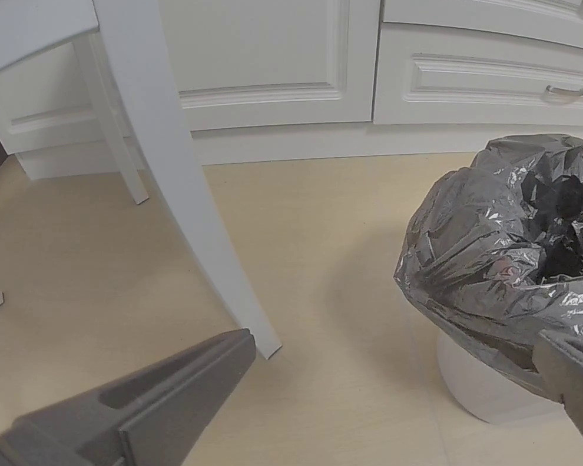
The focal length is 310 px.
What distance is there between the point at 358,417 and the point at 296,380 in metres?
0.079

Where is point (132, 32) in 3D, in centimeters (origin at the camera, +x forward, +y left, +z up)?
(10.6, 6.9, 7.5)

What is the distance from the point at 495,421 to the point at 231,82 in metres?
0.579

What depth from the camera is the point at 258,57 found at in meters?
0.421

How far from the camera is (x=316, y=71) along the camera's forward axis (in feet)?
1.418

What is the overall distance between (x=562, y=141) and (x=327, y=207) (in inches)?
14.41

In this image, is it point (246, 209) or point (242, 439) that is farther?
point (246, 209)

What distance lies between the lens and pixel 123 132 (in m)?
0.540

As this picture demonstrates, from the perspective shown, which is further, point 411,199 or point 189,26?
point 411,199

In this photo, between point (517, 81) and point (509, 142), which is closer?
point (509, 142)

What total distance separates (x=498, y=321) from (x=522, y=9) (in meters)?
0.486

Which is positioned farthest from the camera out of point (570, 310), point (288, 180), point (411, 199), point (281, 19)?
point (288, 180)

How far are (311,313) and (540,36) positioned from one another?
56.3 centimetres

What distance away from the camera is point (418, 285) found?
175mm

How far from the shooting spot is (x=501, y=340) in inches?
4.71

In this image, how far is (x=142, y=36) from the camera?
10.9 centimetres

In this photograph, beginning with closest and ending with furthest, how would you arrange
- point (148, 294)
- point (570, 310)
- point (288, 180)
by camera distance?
point (570, 310) → point (148, 294) → point (288, 180)

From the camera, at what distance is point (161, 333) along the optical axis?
1.313ft

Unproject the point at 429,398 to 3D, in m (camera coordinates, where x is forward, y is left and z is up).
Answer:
(0.298, -0.139, -0.191)

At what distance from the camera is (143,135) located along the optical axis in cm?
13.6

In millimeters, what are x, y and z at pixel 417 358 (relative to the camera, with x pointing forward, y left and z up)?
(329, -139, -152)

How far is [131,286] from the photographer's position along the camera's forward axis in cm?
45.2

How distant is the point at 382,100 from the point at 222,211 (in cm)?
32.5
